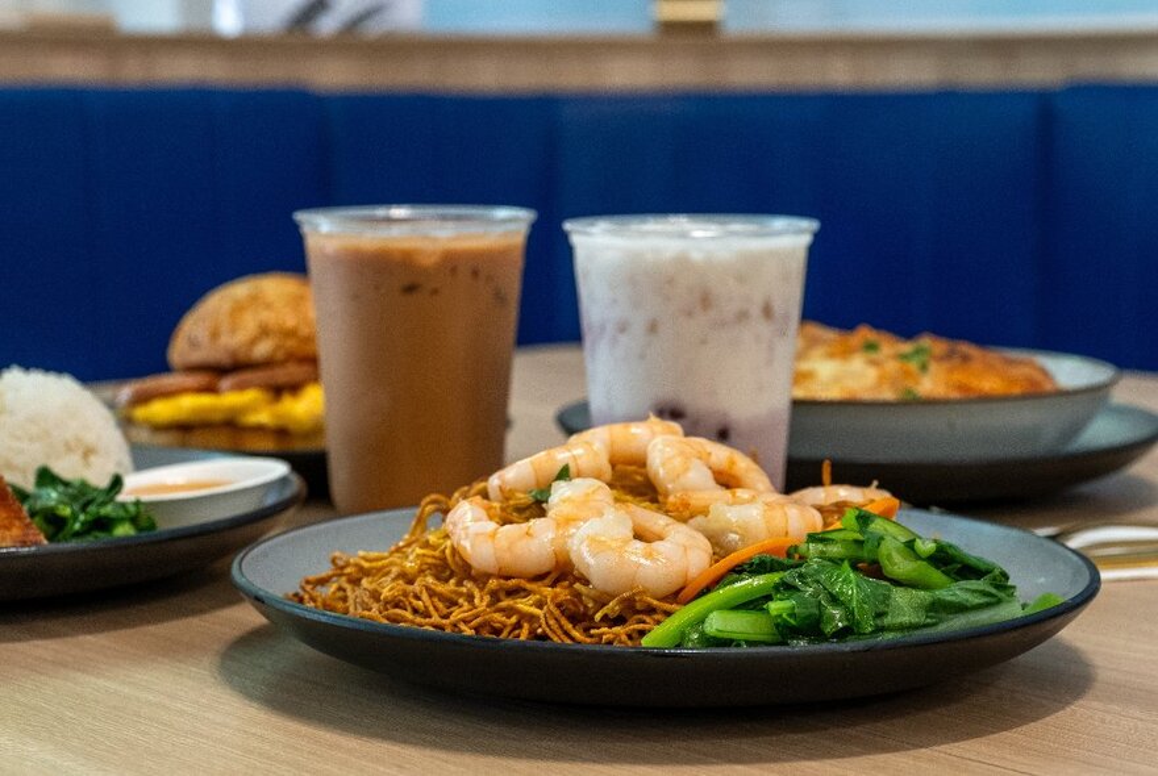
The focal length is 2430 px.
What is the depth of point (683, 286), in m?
0.954
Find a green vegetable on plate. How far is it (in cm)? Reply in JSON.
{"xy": [848, 591], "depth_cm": 75.0}
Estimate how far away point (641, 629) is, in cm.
75.7
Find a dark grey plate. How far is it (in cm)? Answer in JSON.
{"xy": [661, 668], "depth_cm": 71.3}
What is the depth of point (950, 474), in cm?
105.7
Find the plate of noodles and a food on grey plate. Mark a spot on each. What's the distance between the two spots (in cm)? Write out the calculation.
Plate of noodles: pixel (607, 624), depth ≈ 76.7 cm
Food on grey plate: pixel (659, 555), depth ≈ 76.7 cm
Offset in the image plane ≈ 2.7 cm
Depth offset = 76.7 - 76.7 = 0.0 cm
Straight-line distance = √(offset in the image plane² + depth offset²) = √(2.7² + 0.0²) = 2.7 cm
